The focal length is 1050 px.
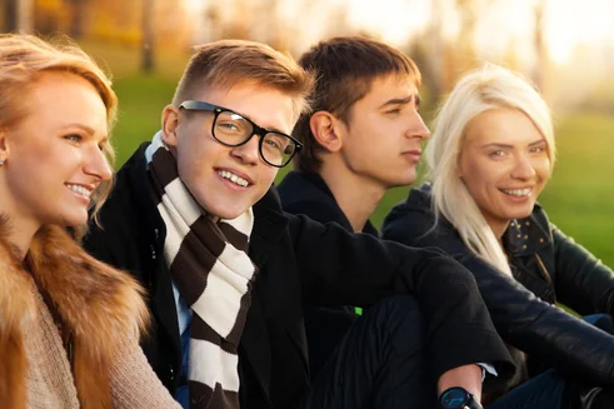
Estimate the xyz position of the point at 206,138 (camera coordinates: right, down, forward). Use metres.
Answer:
(-0.27, -0.18, 2.82)

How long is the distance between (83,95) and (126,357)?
58 centimetres

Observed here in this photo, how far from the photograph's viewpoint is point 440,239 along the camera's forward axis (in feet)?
11.8

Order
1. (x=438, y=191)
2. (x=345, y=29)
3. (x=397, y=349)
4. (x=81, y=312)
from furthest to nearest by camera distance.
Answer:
1. (x=345, y=29)
2. (x=438, y=191)
3. (x=397, y=349)
4. (x=81, y=312)

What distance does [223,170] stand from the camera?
9.19 ft

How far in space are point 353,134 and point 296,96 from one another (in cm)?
85

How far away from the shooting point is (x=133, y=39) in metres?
16.8

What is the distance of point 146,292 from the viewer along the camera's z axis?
8.21 feet

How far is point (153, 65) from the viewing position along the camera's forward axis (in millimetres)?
16506

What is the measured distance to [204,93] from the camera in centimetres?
289

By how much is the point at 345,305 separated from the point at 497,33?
1496cm

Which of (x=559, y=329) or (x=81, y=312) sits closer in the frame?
(x=81, y=312)

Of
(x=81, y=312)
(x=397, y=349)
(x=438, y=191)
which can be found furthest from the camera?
(x=438, y=191)

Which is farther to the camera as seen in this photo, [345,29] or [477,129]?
[345,29]

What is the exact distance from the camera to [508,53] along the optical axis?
55.9 ft

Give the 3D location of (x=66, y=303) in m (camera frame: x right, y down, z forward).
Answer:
(-0.50, 0.21, 2.20)

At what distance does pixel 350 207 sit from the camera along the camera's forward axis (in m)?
3.79

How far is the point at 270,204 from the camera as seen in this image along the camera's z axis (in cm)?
298

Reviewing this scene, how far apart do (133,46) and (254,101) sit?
14.4 m

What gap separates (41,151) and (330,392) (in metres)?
1.07

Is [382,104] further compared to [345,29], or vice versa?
[345,29]

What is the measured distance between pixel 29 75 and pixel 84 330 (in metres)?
0.55

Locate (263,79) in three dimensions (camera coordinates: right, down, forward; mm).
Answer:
(-120, -344, 2881)
